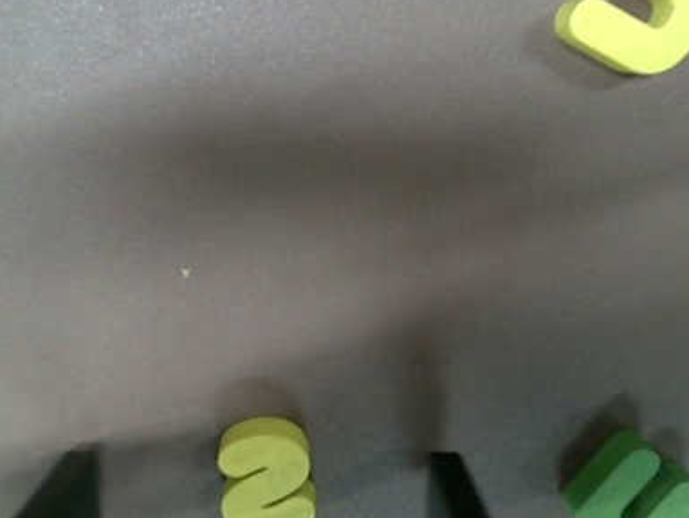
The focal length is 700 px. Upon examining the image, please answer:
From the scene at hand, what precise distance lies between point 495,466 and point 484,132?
0.247 ft

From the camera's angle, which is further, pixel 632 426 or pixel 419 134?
pixel 632 426

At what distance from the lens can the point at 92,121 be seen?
131 millimetres

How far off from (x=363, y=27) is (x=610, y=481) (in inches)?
4.32

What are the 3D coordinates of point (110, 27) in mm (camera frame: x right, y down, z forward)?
(-44, -43, 126)

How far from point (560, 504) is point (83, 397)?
0.360ft

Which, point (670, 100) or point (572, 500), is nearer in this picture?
point (670, 100)

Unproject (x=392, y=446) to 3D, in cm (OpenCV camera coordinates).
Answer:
(1.0, 4.1, 15.8)

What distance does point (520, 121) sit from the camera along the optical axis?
13.9 centimetres

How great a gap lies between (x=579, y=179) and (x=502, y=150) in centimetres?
1.8

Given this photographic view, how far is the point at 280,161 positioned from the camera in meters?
0.137

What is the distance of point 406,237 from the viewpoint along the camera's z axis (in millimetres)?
144

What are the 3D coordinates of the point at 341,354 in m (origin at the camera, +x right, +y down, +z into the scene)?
(-0.001, 0.020, 0.150)

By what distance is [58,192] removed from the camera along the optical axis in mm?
134

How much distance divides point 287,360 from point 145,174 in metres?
0.049

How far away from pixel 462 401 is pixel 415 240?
0.126 feet

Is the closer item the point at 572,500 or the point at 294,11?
the point at 294,11

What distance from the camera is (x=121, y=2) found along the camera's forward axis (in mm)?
125

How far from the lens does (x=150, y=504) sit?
155 mm

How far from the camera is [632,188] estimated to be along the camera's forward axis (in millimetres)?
146

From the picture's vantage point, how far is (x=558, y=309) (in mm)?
152
